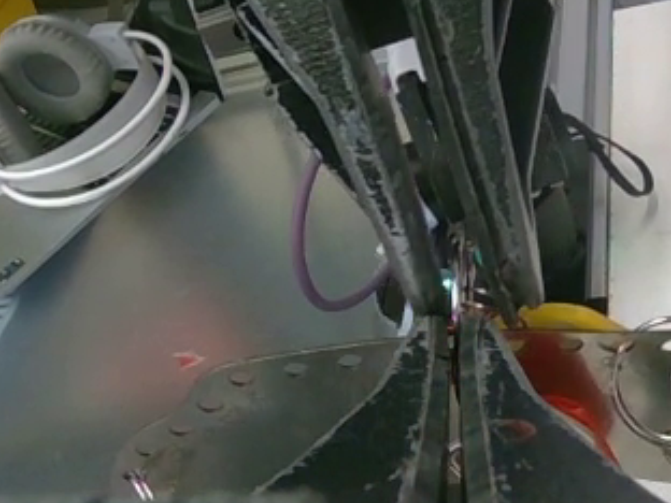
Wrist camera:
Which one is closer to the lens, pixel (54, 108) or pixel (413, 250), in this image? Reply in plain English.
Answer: Pixel (413, 250) is nearer.
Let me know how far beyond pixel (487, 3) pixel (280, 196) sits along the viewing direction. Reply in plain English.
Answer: 0.568 m, approximately.
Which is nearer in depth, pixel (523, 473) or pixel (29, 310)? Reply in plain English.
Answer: Pixel (523, 473) is nearer the lens.
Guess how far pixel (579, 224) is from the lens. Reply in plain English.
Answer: 0.550 m.
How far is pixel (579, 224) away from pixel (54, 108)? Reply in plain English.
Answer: Best guess: 0.526 m.
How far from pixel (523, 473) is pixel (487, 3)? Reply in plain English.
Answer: Straight line: 0.086 m.
